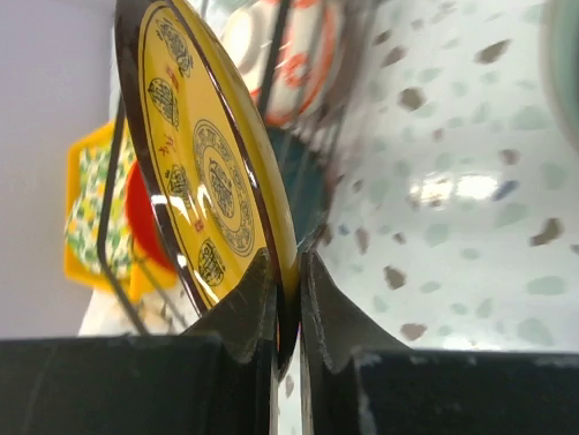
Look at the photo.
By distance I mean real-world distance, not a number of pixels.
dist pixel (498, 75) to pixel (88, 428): 292 mm
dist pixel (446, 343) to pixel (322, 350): 249 mm
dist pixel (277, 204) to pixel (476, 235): 205 mm
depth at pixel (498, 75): 267 mm
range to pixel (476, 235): 277 mm
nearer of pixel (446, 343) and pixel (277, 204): pixel (277, 204)
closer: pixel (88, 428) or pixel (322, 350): pixel (88, 428)
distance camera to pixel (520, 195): 257 mm
